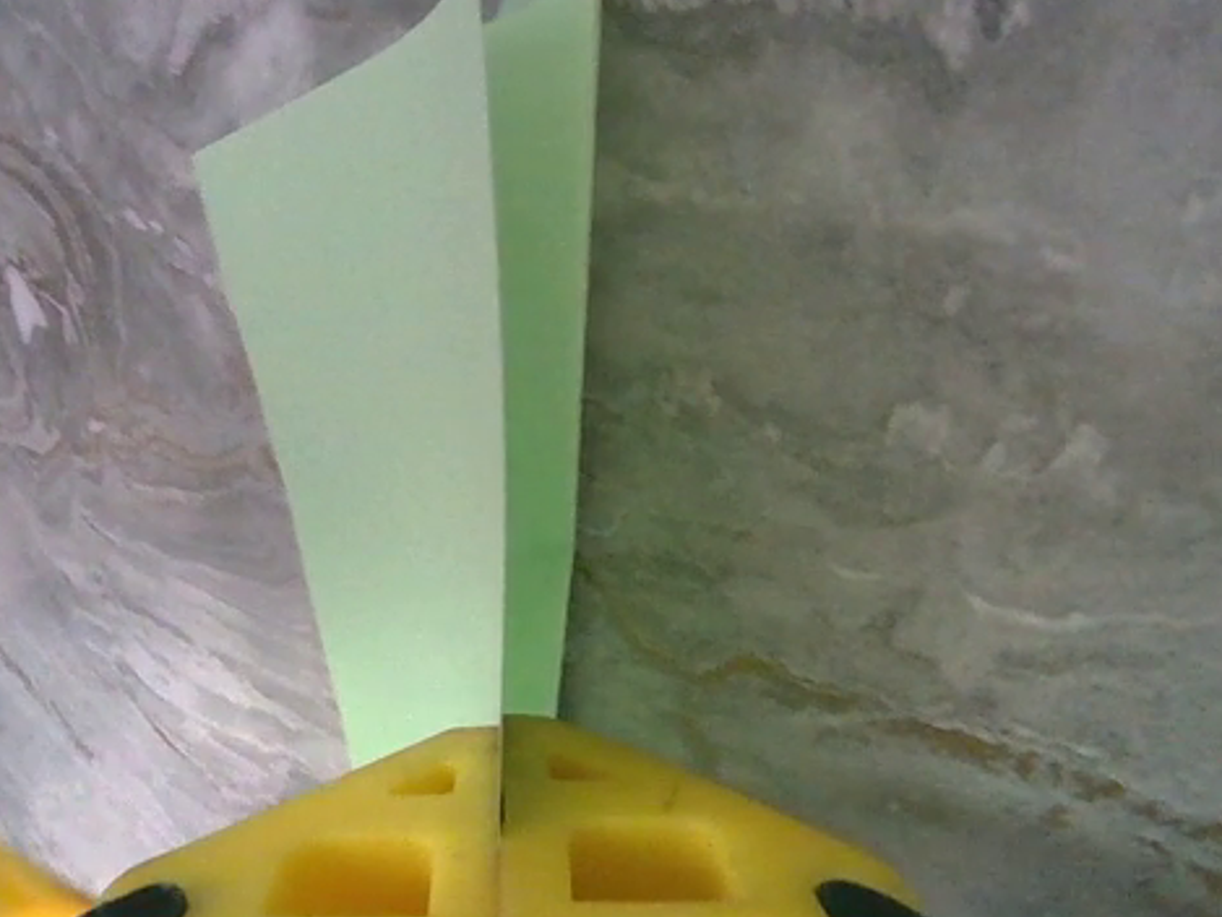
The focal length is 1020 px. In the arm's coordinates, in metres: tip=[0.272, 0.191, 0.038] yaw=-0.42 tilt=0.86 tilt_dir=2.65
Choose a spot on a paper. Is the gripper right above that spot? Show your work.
Paper: at (415, 373)
Where the gripper would land: (676, 661)
Gap right in the picture ≈ -0.045 m
Gap up in the picture ≈ 0.019 m
Picture right, in the arm's axes = (cos(yaw), sin(yaw)) = (cos(-0.42), sin(-0.42)) = (0.913, -0.408)
Picture up, in the arm's axes = (-sin(yaw), cos(yaw)) = (0.408, 0.913)
Move = gap right × picture right + gap up × picture up = -0.045 × (0.913, -0.408) + 0.019 × (0.408, 0.913) = (-0.033, 0.036) m
Target = tip + move = (0.272, 0.191) + (-0.033, 0.036) = (0.239, 0.227) m
Distance to move = √((-0.033)² + 0.036²) = 0.049 m
Lined up (within 0.02 m)? 0.049 ≥ 0.02, so no
